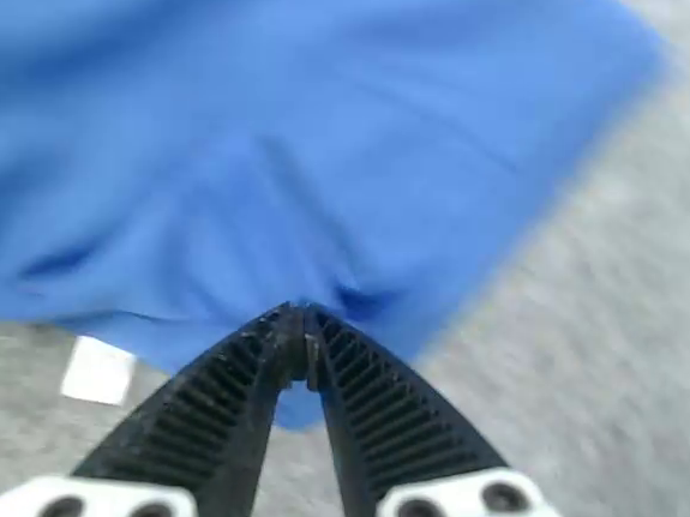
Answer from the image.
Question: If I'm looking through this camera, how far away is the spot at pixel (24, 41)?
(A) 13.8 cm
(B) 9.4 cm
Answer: (A) 13.8 cm

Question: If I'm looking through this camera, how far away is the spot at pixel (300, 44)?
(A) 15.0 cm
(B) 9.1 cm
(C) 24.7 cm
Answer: (A) 15.0 cm

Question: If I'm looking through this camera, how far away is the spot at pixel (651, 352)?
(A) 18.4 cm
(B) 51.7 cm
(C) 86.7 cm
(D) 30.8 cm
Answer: (A) 18.4 cm

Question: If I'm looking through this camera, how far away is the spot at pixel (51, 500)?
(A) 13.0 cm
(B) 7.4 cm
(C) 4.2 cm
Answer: (B) 7.4 cm

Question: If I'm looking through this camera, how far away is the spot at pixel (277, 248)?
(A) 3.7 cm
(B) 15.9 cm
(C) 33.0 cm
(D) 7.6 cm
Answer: (B) 15.9 cm

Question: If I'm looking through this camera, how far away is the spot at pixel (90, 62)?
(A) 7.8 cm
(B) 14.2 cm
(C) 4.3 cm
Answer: (B) 14.2 cm

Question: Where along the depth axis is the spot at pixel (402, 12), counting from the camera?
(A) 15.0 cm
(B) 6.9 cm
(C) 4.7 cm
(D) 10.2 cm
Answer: (A) 15.0 cm

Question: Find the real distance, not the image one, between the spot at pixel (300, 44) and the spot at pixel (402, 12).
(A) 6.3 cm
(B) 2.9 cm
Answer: (B) 2.9 cm

